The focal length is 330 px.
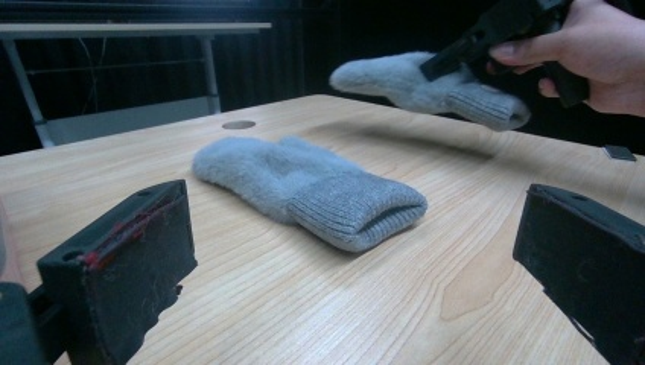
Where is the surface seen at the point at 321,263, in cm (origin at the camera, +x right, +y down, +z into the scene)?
(-0.1, 5.1, 20.8)

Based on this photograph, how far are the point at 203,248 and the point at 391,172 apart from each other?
0.19 meters

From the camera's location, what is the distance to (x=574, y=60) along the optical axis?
0.26 metres

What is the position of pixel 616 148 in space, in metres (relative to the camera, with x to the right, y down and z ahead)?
(0.342, -0.040, 0.381)

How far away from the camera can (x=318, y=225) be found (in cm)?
21.3

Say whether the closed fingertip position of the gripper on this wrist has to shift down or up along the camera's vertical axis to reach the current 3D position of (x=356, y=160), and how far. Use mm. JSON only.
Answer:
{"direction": "up", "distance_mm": 32}

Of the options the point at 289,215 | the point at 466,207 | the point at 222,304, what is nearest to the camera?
the point at 222,304

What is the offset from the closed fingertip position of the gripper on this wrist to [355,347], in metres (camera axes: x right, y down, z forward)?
(0.006, 0.069, 0.039)

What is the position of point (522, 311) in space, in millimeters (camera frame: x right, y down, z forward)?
(104, 67, 171)

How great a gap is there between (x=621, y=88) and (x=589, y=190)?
0.289ft

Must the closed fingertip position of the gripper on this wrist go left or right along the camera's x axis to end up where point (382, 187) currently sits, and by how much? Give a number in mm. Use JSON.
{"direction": "right", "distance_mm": 31}

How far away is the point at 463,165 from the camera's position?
349 mm

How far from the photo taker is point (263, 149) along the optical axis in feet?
0.98

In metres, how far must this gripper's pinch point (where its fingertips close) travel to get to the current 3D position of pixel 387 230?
0.12

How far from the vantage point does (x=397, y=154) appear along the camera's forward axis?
0.38m

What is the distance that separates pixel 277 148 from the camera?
30.1 cm

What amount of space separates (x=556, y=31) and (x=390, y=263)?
24.7 centimetres

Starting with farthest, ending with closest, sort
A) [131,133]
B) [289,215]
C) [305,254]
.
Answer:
[131,133], [289,215], [305,254]

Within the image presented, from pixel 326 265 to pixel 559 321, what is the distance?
0.410 feet

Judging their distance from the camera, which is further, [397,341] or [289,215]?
[289,215]

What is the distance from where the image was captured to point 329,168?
0.27 meters

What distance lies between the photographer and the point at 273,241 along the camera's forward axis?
22.9 centimetres

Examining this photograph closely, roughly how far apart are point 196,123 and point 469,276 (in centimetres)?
44.5

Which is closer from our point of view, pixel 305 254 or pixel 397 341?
pixel 397 341

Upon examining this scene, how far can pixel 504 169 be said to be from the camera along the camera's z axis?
0.34 m

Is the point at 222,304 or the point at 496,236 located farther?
the point at 496,236

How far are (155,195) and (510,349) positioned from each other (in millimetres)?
164
